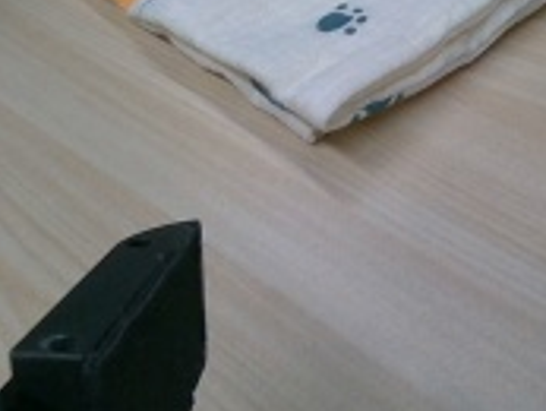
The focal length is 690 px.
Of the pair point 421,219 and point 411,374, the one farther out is point 421,219.
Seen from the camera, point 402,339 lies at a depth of 0.15 meters.
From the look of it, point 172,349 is 0.09 meters from the camera.
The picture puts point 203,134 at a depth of 0.20 meters.
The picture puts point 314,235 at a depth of 0.17 meters.
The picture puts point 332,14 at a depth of 0.20 meters.
